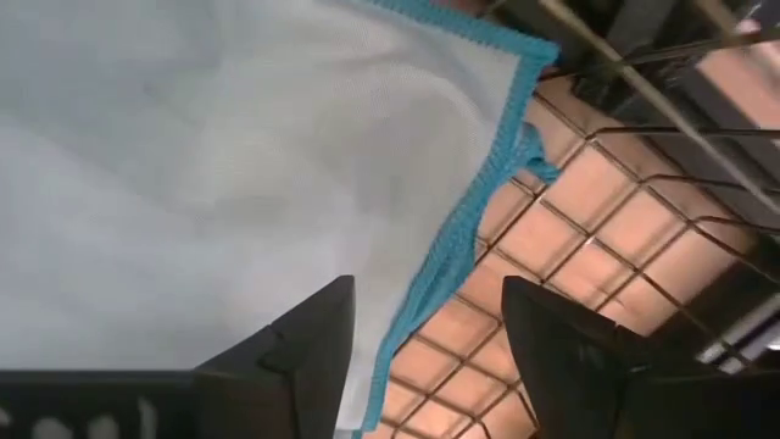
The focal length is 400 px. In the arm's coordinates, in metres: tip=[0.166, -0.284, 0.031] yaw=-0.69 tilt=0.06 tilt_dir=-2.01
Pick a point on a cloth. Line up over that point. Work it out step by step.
Cloth: at (261, 146)
Where the gripper would land: (419, 228)
Gap right in the image ≈ -0.054 m
Gap up in the image ≈ 0.031 m
Image right, in the arm's axes = (cos(yaw), sin(yaw)) = (cos(-0.69), sin(-0.69)) = (0.771, -0.637)
Image up, in the arm's axes = (-sin(yaw), cos(yaw)) = (0.637, 0.771)
Move = gap right · image right + gap up · image up = -0.054 · (0.771, -0.637) + 0.031 · (0.637, 0.771) = (-0.022, 0.058) m
Goal = tip + move = (0.166, -0.284) + (-0.022, 0.058) = (0.144, -0.226) m
Length of the move = √((-0.022)² + 0.058²) = 0.062 m
Lined up already (within 0.02 m)? 0.062 ≥ 0.02, so no
